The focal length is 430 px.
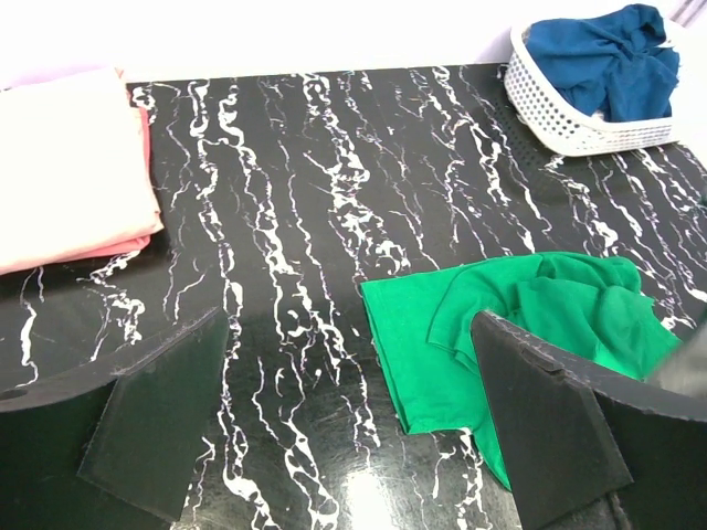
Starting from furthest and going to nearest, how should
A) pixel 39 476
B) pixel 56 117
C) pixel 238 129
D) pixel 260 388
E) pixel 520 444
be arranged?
1. pixel 238 129
2. pixel 56 117
3. pixel 260 388
4. pixel 520 444
5. pixel 39 476

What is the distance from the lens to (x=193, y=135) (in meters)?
0.553

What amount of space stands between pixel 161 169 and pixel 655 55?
0.756 metres

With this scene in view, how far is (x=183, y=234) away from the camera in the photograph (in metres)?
0.482

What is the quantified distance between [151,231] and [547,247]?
476 mm

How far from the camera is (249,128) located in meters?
0.574

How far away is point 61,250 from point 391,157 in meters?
0.402

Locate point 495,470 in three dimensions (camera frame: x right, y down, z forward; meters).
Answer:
(0.135, 0.194, 0.411)

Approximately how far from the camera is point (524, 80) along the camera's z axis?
0.621 m

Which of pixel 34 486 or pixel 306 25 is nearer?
pixel 34 486

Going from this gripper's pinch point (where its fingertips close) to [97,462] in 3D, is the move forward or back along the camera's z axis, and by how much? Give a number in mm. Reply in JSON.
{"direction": "back", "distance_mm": 73}

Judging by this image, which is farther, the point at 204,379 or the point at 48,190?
the point at 48,190

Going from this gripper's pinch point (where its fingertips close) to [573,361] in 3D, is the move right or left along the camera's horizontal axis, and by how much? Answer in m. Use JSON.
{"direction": "right", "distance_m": 0.053}

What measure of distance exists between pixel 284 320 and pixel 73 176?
261mm

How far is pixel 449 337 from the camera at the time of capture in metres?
0.465

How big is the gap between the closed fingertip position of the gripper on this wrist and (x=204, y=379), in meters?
0.050

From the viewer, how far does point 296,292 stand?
0.472 meters

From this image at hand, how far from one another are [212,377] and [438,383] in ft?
1.130

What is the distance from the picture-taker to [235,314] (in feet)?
1.470

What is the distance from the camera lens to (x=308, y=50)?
2.019 feet

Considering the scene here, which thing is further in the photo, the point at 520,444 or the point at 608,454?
the point at 520,444

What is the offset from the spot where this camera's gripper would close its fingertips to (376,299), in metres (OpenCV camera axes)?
(0.025, 0.015, 0.332)

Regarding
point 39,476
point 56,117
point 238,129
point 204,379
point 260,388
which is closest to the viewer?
point 39,476

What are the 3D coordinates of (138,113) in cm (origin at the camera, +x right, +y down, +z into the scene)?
(-26.0, -18.7, 51.2)

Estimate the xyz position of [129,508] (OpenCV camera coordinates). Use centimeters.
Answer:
(-4.7, 5.0, 8.9)

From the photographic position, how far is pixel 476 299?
0.478 m

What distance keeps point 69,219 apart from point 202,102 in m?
0.255
